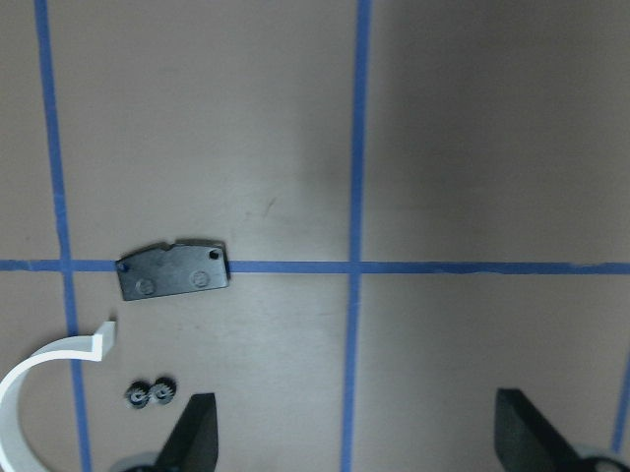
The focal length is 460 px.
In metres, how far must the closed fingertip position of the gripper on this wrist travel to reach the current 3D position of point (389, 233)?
0.224

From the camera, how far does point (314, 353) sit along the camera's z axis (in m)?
0.395

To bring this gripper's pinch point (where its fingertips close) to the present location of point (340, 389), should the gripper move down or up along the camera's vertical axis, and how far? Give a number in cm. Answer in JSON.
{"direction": "down", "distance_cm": 7.7}

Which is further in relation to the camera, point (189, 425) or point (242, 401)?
point (242, 401)

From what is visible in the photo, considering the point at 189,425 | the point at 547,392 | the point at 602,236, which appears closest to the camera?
the point at 189,425

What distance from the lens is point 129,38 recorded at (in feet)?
1.124

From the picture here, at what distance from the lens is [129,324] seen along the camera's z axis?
394 millimetres

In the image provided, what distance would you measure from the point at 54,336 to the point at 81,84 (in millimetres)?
216

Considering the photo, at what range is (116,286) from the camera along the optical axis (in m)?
0.387

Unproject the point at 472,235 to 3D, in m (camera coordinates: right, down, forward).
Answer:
(0.125, -0.002, 0.369)

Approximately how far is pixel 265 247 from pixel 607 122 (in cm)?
28.2

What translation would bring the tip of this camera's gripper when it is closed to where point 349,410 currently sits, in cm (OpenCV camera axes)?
(1.6, 9.7, 24.7)

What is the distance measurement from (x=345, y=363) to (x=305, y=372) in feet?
0.116

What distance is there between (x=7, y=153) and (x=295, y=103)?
9.26 inches

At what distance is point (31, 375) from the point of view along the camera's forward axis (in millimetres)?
407

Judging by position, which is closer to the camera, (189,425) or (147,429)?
(189,425)

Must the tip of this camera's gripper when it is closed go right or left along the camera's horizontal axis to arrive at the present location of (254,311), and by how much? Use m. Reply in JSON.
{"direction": "left", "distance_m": 0.066}

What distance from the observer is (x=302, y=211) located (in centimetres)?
36.9

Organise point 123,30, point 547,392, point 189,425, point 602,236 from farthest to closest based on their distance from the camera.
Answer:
point 547,392 > point 602,236 > point 123,30 > point 189,425

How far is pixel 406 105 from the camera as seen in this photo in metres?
0.348

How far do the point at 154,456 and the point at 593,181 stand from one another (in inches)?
17.62

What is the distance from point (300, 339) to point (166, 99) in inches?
8.79

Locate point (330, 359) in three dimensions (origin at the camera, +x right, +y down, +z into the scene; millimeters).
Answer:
(11, 106, 397)

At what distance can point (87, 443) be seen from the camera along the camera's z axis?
42.1 centimetres

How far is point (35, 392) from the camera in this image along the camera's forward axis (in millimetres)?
411

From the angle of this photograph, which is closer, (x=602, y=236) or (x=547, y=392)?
(x=602, y=236)

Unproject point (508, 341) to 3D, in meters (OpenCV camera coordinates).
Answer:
(0.162, 0.088, 0.388)
